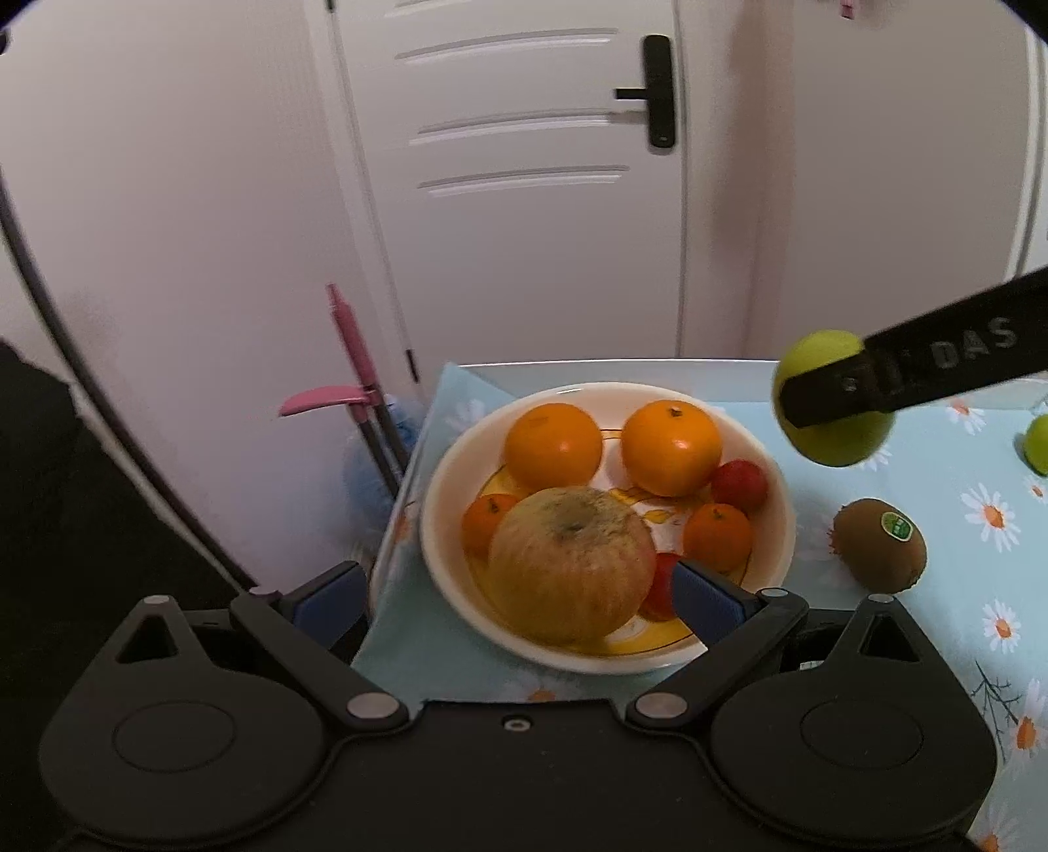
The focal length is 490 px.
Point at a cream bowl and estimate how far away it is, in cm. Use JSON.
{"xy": [439, 497], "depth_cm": 27.2}
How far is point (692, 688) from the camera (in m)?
0.06
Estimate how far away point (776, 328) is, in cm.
102.4
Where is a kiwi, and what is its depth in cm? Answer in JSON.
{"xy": [880, 554], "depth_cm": 20.7}
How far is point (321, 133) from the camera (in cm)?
91.5
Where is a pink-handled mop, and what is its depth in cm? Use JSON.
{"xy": [352, 337], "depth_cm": 45.6}
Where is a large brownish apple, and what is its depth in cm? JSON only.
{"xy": [570, 563], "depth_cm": 18.9}
